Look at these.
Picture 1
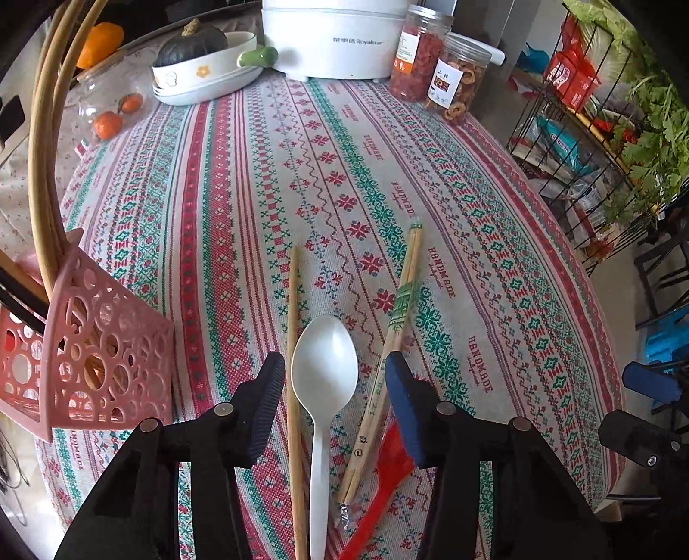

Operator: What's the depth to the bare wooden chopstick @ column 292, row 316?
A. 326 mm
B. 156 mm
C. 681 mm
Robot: B
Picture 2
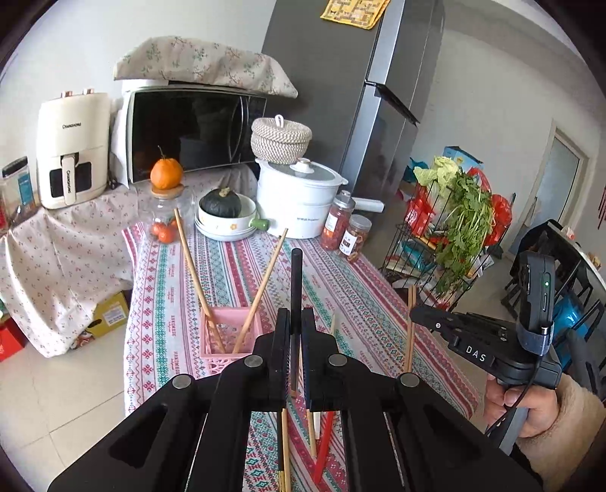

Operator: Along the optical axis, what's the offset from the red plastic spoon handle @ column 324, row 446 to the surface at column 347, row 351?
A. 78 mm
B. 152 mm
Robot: B
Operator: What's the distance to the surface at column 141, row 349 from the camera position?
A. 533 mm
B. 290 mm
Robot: B
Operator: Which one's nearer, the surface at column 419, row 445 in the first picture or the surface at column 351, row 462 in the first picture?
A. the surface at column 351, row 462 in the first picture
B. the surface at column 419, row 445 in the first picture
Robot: B
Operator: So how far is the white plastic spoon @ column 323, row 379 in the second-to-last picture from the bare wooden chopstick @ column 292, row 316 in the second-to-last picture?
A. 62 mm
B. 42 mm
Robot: B
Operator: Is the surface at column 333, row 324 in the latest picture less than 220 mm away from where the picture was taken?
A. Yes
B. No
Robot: B
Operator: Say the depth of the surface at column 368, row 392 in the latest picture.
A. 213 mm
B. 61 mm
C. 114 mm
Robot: B
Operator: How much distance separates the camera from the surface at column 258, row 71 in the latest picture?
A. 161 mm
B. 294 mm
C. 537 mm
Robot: C
